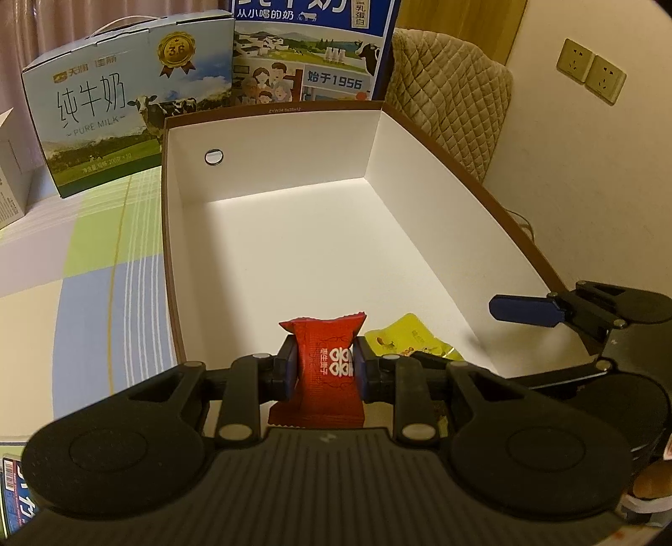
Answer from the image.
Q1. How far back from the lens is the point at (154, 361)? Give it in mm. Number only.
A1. 225

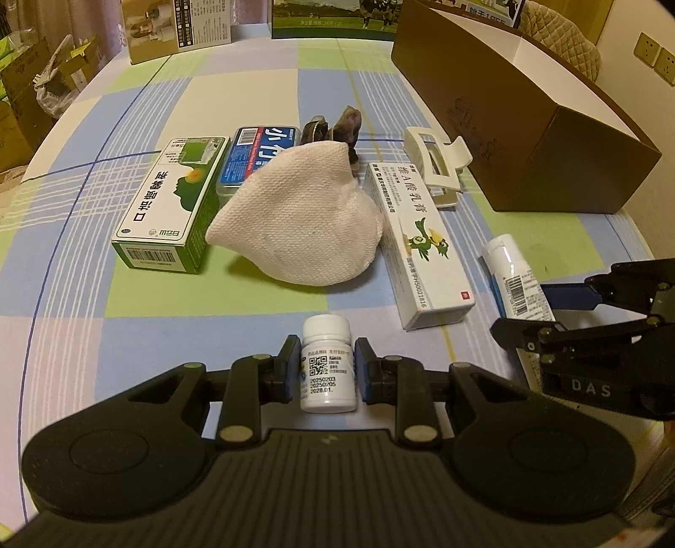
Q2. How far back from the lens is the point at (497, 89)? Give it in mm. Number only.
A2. 211

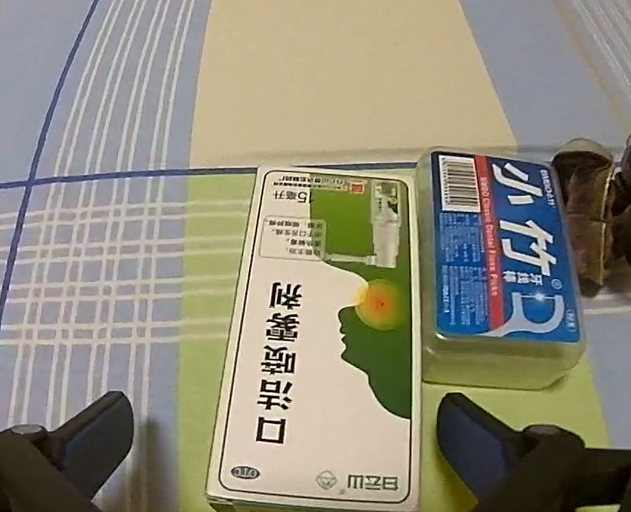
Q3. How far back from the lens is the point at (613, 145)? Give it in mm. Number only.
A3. 249

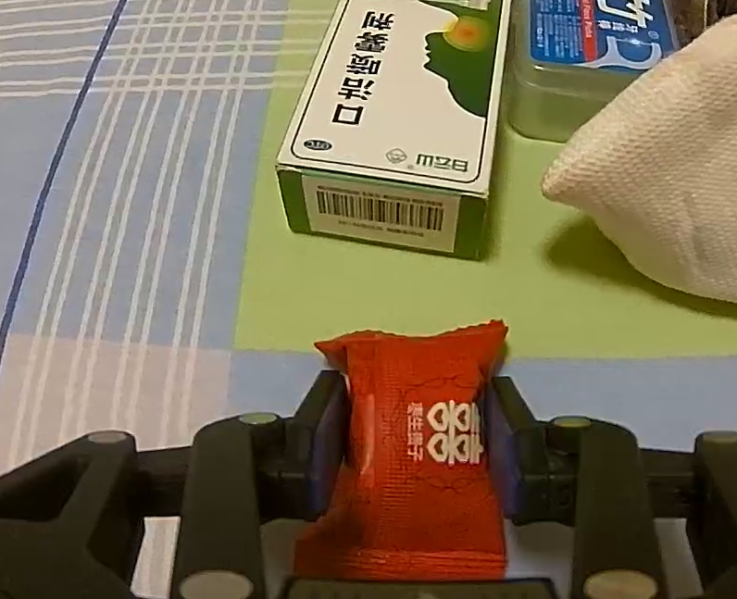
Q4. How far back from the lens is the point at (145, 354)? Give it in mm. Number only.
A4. 185

